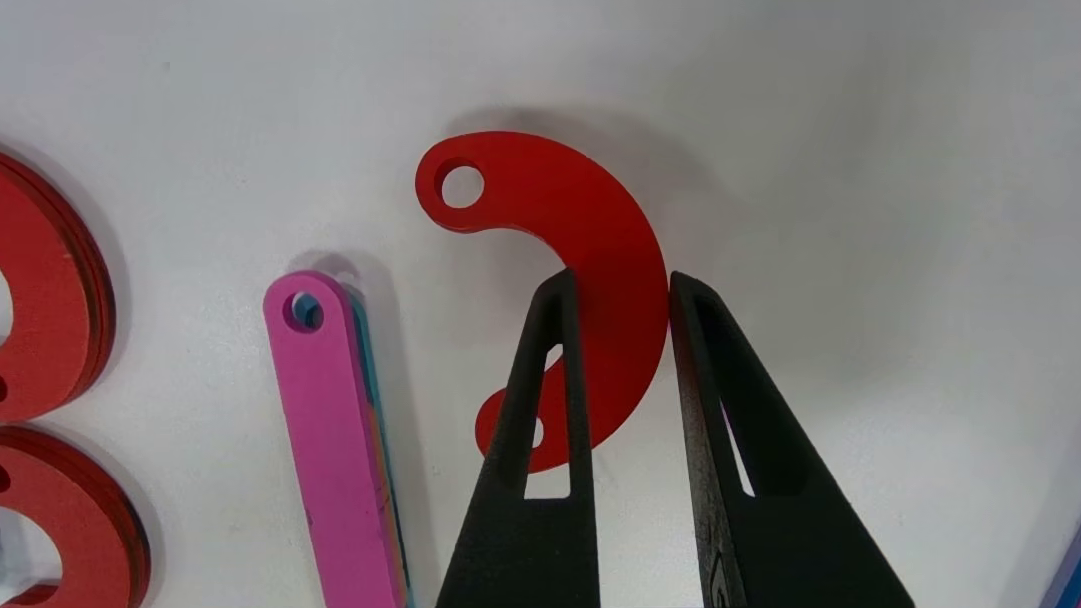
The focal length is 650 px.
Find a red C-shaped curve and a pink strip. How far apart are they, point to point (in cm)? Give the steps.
Red C-shaped curve: at (552, 197), depth ≈ 12.8 cm
Pink strip: at (317, 354), depth ≈ 15.0 cm
Difference across the image ≈ 6.4 cm
Depth difference = 15.0 - 12.8 = 2.2 cm
Straight-line distance = sqrt(difference across the image^2 + depth difference^2) = sqrt(6.4^2 + 2.2^2) = 6.8 cm
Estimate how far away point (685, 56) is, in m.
0.133
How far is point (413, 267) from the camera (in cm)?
15.2
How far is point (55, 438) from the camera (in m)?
0.176
